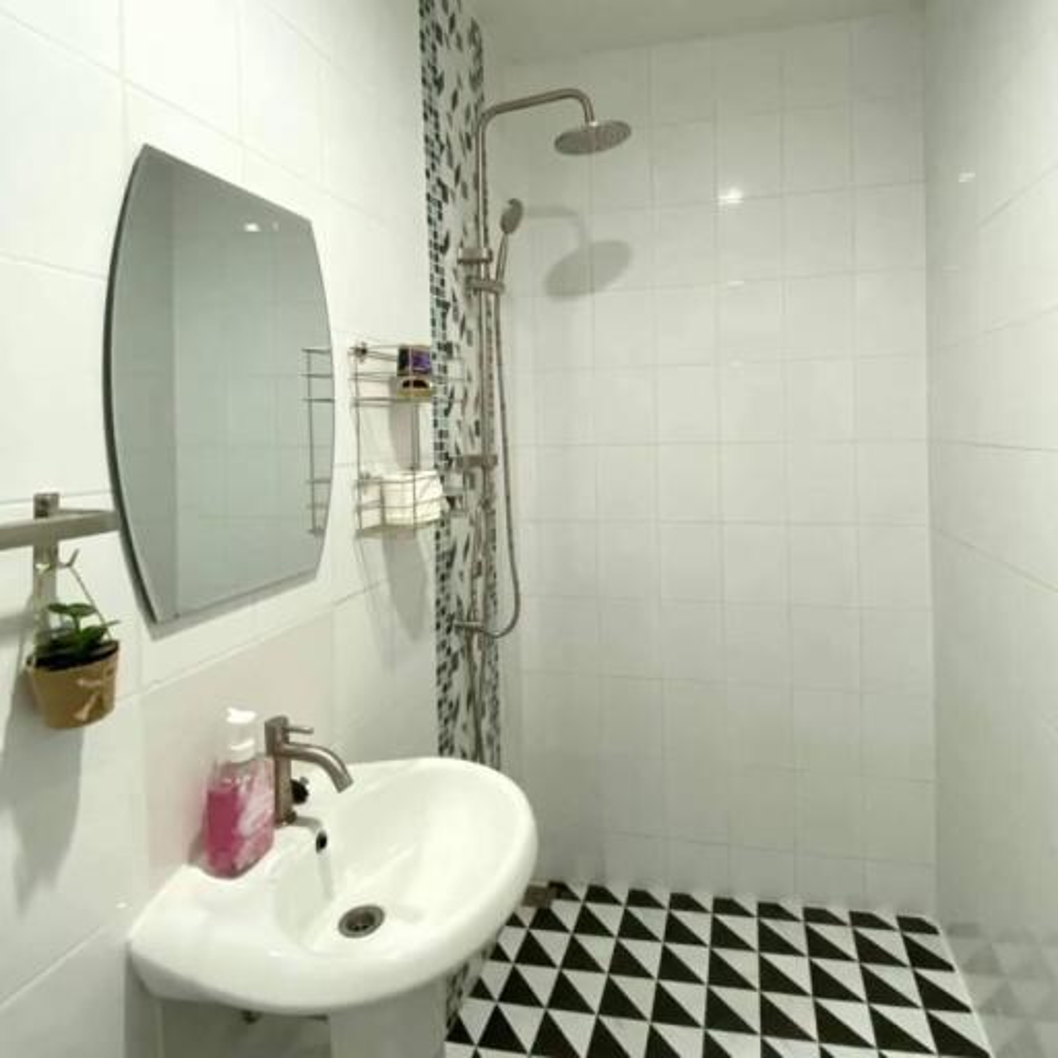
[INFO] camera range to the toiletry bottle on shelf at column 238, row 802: 1.19 metres
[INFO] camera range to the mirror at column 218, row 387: 1.25 metres
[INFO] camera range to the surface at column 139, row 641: 1.12 metres
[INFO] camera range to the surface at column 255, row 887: 1.17 metres
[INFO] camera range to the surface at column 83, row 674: 0.97 metres
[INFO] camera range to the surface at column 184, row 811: 1.19 metres
